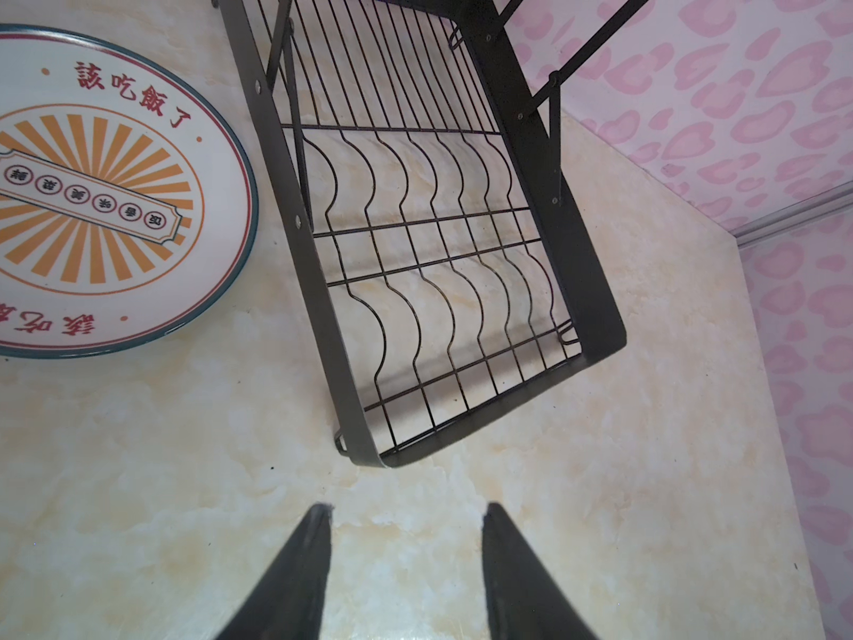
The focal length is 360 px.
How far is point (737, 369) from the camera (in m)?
0.586
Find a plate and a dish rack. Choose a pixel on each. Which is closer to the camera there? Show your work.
Plate: pixel (81, 214), depth ~ 22.4 cm
Dish rack: pixel (458, 296), depth ~ 34.4 cm
Compare the depths: 22.4 < 34.4
Closer to the camera: plate
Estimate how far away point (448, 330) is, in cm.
32.8
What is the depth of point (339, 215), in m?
0.307
